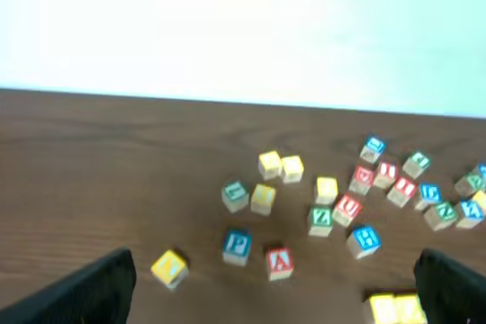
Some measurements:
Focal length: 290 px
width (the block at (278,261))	3 centimeters
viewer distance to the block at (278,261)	37 centimeters
